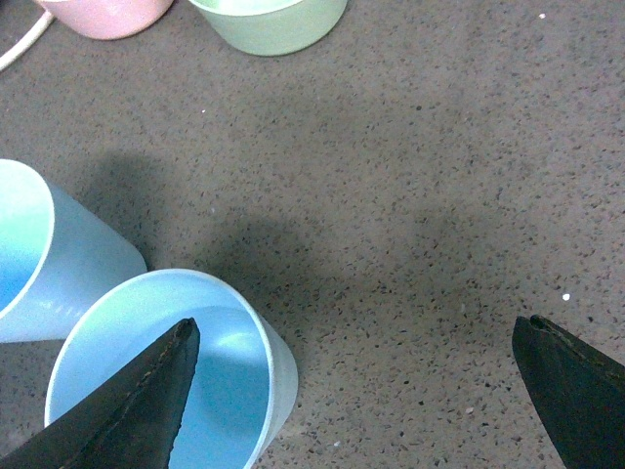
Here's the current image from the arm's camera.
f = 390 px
Q1. does the gripper's pointing line pass within 5 cm of the cup at (x=63, y=258)
Answer yes or no.
A1. no

Q2. does the gripper's pointing line pass within 4 cm of the green bowl at (x=266, y=26)
Answer yes or no.
A2. no

Q3. tcp to the cup at (x=63, y=258) along the approach axis, how far
(Unit: cm)
A3. roughly 5.1 cm

Q4. Camera-to-green bowl at (x=266, y=26) range (cm)?
A4. roughly 23.0 cm

